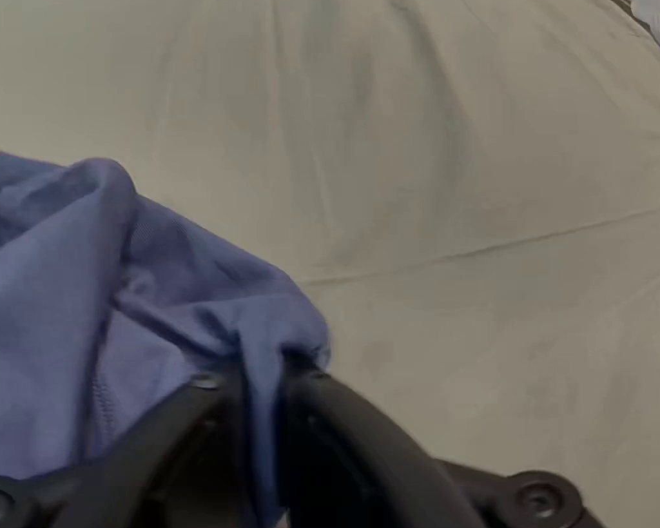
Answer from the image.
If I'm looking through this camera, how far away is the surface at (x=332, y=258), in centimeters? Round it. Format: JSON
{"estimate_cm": 13}
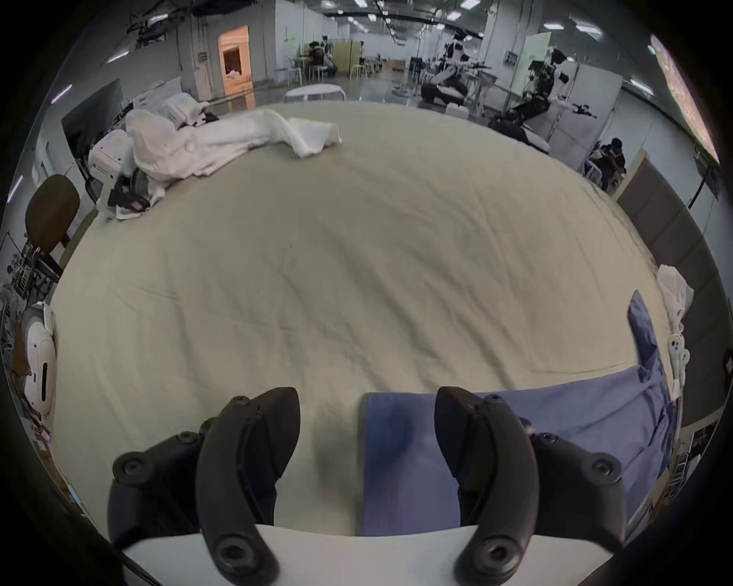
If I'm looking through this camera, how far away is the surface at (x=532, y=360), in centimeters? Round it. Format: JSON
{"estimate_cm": 14}
